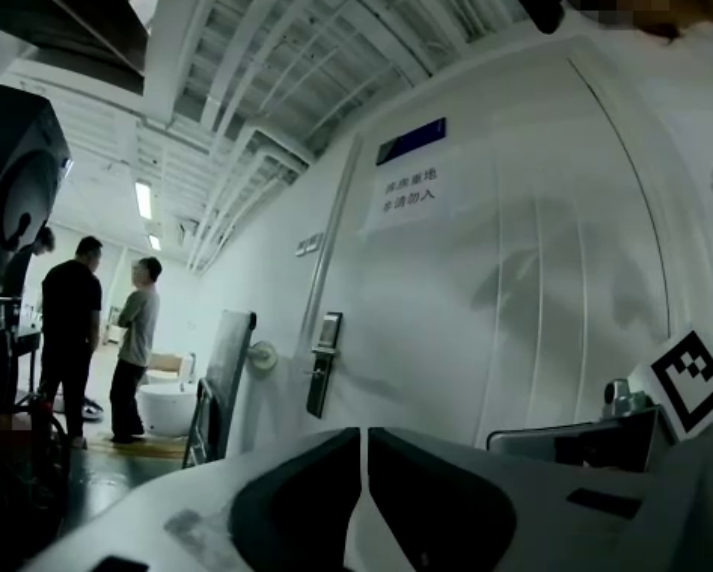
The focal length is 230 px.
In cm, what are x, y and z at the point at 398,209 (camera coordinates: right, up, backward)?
(12.6, 23.5, -67.8)

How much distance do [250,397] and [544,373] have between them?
123.2cm

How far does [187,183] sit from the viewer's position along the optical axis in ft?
7.845

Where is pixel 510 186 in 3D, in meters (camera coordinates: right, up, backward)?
(0.349, 0.238, -0.455)

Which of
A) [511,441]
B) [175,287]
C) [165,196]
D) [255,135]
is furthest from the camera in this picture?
[175,287]

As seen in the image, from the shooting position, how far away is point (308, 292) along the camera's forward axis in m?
0.952

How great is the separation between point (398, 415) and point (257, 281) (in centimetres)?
137.9

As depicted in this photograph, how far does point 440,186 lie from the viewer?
59.6 centimetres

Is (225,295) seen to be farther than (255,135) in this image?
Yes

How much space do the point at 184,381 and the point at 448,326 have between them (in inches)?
129.40

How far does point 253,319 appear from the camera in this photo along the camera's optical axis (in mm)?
866

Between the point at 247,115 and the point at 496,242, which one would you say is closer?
the point at 496,242

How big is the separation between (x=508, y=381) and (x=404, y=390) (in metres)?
0.217

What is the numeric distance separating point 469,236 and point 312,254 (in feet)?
2.347

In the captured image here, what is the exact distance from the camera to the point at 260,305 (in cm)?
133.2

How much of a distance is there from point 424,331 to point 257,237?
188.7cm

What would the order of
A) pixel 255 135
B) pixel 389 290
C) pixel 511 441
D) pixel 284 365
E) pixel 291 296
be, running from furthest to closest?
pixel 255 135 → pixel 291 296 → pixel 284 365 → pixel 389 290 → pixel 511 441

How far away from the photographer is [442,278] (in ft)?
1.641

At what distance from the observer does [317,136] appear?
4.928 feet

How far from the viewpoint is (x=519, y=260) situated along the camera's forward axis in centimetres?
39.5

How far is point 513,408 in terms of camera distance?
1.009ft

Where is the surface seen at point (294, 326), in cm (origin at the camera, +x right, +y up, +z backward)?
(-26.5, -17.1, -94.3)

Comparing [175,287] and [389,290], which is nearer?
[389,290]
